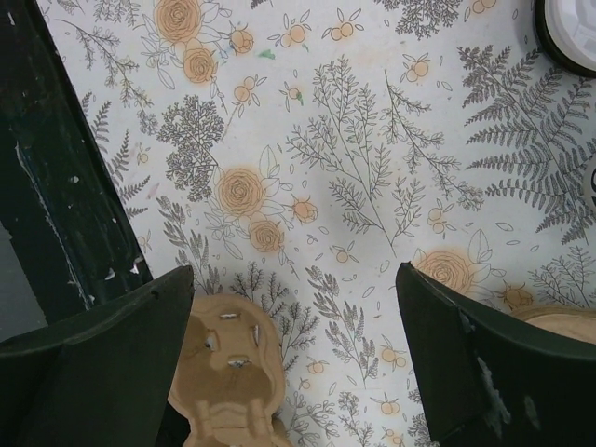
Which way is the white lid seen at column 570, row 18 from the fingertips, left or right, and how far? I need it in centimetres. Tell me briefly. Best guess: 15.9 cm right.
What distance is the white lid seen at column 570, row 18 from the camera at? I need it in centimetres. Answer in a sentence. The camera is 21.1 cm from the white lid seen at column 570, row 18.
